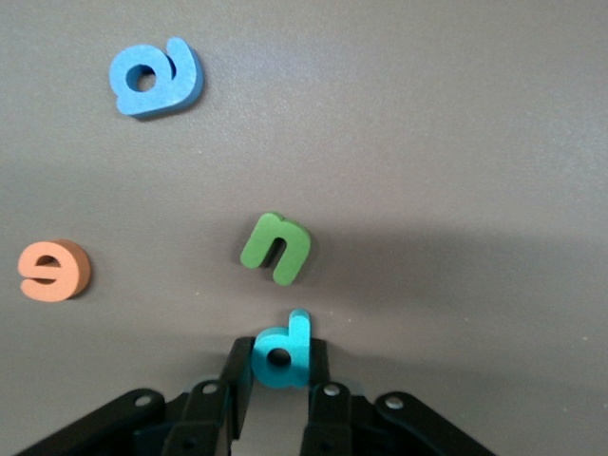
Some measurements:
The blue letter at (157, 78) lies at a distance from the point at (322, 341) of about 12.3 cm.
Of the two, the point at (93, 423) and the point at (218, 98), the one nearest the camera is the point at (93, 423).
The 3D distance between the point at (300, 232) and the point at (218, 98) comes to 6.3 cm.
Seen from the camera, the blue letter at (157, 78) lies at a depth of 13.8 cm.
